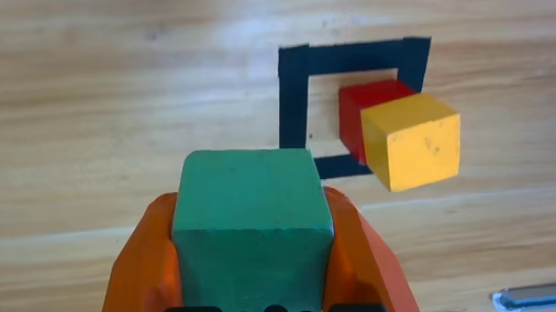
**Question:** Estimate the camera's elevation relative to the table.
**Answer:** 28.2 cm

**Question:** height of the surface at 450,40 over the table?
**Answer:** 0.0 cm

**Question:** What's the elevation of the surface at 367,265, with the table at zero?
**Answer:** 20.7 cm

